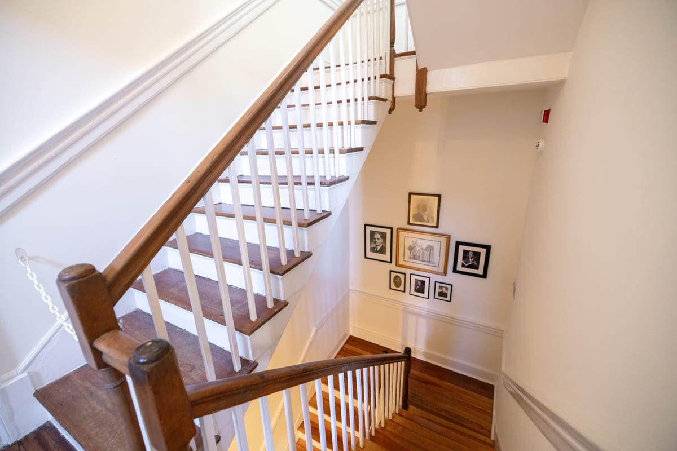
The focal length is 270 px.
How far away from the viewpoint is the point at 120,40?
137cm

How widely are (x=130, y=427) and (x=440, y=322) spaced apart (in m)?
3.17

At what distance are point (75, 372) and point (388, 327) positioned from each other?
10.1ft

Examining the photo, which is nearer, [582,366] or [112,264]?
[112,264]

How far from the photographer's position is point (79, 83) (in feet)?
4.15

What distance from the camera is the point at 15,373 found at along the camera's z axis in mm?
1143

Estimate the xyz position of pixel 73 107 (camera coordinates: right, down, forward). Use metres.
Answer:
(-1.25, -0.55, 1.25)

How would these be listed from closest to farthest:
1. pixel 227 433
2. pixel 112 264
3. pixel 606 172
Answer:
1. pixel 112 264
2. pixel 606 172
3. pixel 227 433

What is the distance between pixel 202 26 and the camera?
1.69 m

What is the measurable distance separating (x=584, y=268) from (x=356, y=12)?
1.67 meters

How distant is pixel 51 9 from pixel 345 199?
163cm

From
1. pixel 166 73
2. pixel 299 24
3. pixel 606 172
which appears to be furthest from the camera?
pixel 299 24

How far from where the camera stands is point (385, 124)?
2945 mm

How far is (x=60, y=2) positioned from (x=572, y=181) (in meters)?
2.38

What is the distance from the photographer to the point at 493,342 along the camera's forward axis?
9.45 feet

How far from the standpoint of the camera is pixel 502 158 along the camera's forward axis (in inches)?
96.7

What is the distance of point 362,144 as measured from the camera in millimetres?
1793

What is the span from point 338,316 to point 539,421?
2.51 meters

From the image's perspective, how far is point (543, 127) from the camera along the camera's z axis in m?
2.00

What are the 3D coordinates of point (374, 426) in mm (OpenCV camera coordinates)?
(271, 1520, 2006)

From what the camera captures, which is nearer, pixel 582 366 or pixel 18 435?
pixel 582 366

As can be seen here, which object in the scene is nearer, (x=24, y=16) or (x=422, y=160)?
(x=24, y=16)

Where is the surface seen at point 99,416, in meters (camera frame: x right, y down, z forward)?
(-0.95, 0.76, 1.05)
